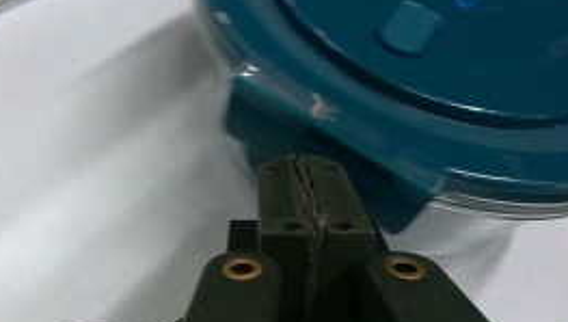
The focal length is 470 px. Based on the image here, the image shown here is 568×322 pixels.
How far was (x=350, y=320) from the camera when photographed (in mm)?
79

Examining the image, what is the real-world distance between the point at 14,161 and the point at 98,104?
0.122ft

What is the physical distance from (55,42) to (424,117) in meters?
0.16

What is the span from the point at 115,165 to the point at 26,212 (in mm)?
32

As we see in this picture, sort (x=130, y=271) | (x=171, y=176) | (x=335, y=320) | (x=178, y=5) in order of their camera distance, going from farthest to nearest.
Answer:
(x=178, y=5)
(x=171, y=176)
(x=130, y=271)
(x=335, y=320)

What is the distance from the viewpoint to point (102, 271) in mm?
136

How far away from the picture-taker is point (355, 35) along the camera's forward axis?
10.5 centimetres

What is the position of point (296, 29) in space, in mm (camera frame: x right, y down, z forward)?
(3, -29, 106)

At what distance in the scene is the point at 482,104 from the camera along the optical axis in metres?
0.10

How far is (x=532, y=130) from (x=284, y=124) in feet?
0.17

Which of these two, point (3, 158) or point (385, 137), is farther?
point (3, 158)

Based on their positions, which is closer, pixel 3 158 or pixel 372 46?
pixel 372 46

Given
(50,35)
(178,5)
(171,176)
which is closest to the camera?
(171,176)

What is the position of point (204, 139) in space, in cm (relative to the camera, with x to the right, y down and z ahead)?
(-3.0, -0.8, 17.5)

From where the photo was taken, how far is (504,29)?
124mm

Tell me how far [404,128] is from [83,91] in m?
0.13

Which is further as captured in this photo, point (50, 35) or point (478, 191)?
point (50, 35)

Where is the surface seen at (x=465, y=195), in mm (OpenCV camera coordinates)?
(34, 7, 91)

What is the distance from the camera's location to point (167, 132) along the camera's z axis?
0.568 ft

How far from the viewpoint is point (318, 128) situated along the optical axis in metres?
0.09

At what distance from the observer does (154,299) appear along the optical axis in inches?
5.31

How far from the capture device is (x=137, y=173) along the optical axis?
0.523 feet
